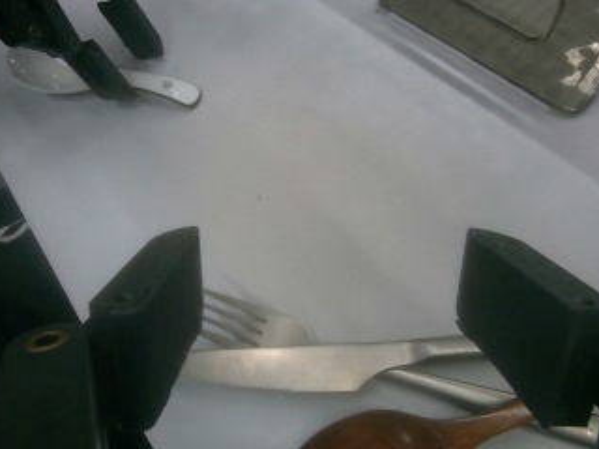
how far is it the spot at pixel (287,259) to the spot at pixel (309,161)
A: 11 cm
B: 6 cm
B: 6 cm
How far back from the lens is the spot at pixel (309,161)?
A: 14 cm
B: 37 cm
C: 23 cm
C: 23 cm
Tell me the distance from the camera to the spot at pixel (171,262).
A: 6 cm
B: 8 cm
C: 16 cm
D: 11 cm
B: 8 cm
What is the Euclidean distance between the spot at pixel (296,81) and the spot at pixel (171,262)?
A: 30 cm
B: 21 cm
B: 21 cm
How long would a straight line from the spot at pixel (416,126) to the spot at pixel (229,171) be?
A: 11 cm
B: 24 cm
C: 51 cm
A: 11 cm
Depth estimate for the spot at pixel (296,81), please.
A: 79 cm
B: 26 cm
C: 45 cm
B: 26 cm
What's the camera depth reading for the spot at pixel (416,126)?
A: 23 cm
B: 43 cm
A: 23 cm
Compared with the spot at pixel (412,427), is the spot at pixel (287,259) farther from the camera?
A: Yes
B: No
A: Yes
